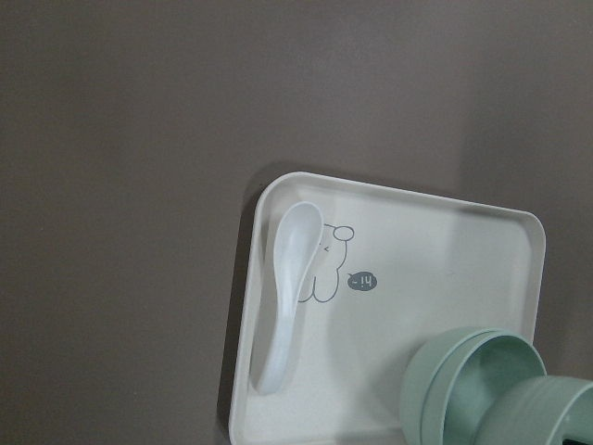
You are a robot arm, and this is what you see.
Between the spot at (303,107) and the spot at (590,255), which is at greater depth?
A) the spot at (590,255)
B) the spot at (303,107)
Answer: A)
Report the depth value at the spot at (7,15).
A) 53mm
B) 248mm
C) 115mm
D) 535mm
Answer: B)
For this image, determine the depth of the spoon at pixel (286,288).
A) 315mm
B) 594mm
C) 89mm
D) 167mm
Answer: A)
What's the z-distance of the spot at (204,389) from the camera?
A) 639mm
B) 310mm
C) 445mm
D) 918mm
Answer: B)
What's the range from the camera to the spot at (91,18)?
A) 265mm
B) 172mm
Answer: A)
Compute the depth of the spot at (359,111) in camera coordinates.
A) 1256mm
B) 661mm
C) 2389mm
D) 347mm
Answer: D)
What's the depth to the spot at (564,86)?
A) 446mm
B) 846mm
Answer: A)
